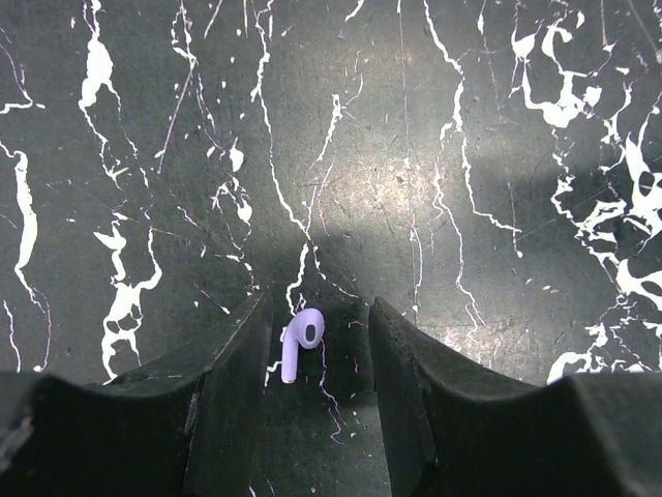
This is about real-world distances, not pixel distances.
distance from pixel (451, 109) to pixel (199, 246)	0.117m
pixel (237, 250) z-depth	0.167m
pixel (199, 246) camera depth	0.168m
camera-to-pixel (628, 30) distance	0.160m
